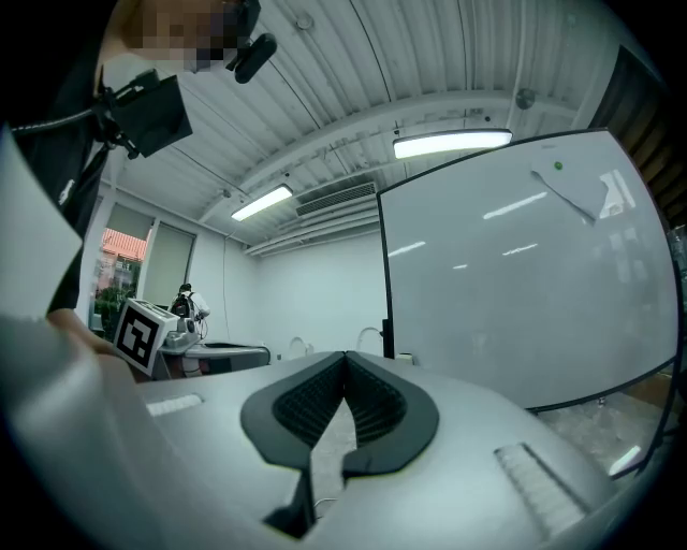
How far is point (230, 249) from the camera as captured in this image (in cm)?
333.2

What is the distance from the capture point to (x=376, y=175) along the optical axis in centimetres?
188.4

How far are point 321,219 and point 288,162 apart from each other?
3.605 feet

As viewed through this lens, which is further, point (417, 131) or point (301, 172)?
point (301, 172)

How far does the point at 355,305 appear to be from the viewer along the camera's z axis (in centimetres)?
271.7

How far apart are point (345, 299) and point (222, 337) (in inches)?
114.45

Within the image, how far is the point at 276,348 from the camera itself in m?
3.27

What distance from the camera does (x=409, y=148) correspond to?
115.9 cm

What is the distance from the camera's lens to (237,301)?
3380 mm

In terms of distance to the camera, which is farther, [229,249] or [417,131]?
[229,249]

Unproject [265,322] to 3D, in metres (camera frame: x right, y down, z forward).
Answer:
(-1.888, 1.156, 3.500)

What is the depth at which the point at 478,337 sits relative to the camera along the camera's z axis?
395 mm

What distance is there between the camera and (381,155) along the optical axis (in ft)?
5.15

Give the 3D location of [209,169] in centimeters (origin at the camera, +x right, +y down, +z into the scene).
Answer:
(-176.8, -135.6, 151.7)

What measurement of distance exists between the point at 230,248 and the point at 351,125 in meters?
3.62

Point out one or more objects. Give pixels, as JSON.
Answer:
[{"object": "whiteboard", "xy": [527, 278]}]

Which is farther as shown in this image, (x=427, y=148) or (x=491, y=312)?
(x=427, y=148)

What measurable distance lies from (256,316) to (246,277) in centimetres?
99.3
